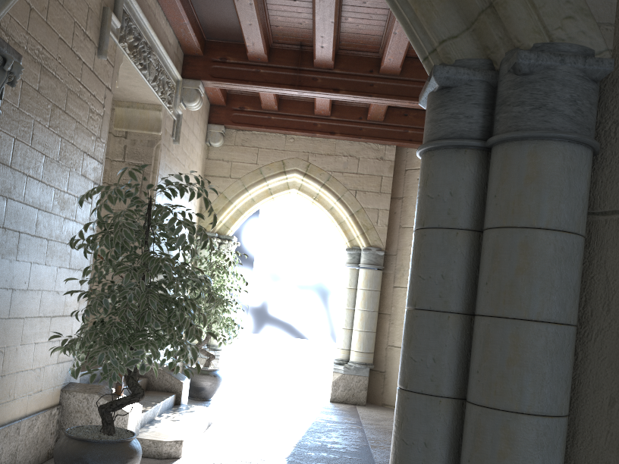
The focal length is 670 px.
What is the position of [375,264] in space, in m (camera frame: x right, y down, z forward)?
(0.73, 0.36, 7.50)

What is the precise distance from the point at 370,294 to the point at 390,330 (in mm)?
494

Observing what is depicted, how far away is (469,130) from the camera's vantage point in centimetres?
189

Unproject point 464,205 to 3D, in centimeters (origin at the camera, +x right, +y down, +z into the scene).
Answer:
(43, -7, 187)

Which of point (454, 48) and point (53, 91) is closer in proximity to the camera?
point (454, 48)

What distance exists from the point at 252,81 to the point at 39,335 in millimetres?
3346

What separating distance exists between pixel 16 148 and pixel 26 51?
17.4 inches

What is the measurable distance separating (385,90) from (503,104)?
436 centimetres

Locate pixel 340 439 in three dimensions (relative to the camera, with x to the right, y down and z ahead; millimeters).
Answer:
(246, 1657, 5275)

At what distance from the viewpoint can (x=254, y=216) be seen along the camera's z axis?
9.50 metres

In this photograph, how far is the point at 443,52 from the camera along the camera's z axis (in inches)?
76.9

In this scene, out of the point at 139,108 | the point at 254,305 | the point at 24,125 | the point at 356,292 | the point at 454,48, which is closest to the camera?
the point at 454,48

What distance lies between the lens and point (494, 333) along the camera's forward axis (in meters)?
1.71

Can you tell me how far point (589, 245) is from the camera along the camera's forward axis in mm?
1818

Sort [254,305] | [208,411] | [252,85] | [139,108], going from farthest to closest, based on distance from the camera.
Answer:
1. [254,305]
2. [252,85]
3. [139,108]
4. [208,411]

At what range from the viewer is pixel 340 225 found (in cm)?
774

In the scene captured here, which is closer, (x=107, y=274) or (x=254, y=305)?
(x=107, y=274)

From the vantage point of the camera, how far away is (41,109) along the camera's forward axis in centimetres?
330

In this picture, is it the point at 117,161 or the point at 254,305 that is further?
the point at 254,305

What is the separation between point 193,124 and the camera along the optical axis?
681 cm

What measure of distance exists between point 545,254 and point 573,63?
491 mm

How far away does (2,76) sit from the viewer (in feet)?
6.72

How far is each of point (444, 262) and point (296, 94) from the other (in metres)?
4.60
